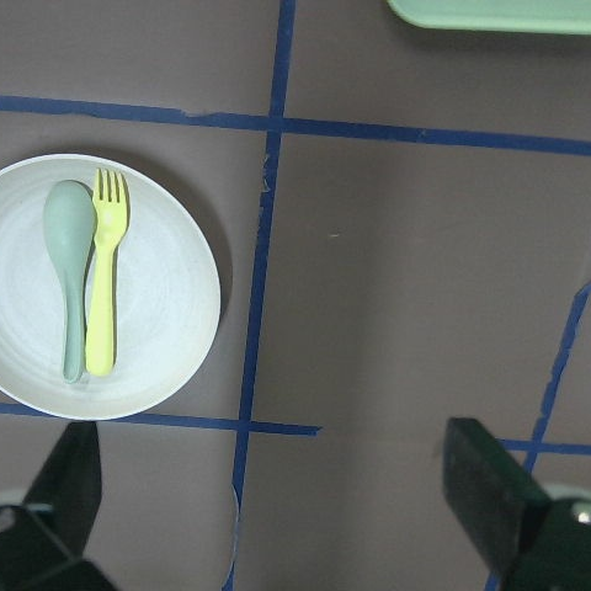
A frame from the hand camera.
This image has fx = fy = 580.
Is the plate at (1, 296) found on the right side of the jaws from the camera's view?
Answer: No
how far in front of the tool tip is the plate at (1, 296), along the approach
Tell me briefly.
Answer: Looking down the gripper's axis, the fingertips are behind the plate at (1, 296) by 0.270 meters.
